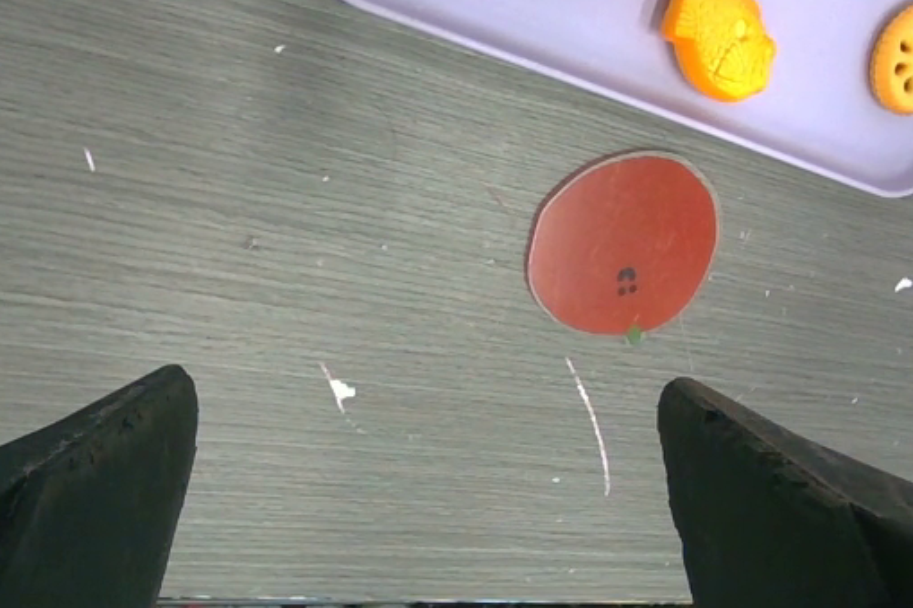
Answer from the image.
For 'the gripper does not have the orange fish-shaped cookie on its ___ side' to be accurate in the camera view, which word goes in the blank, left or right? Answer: Left.
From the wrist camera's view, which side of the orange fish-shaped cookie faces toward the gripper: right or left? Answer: Left.
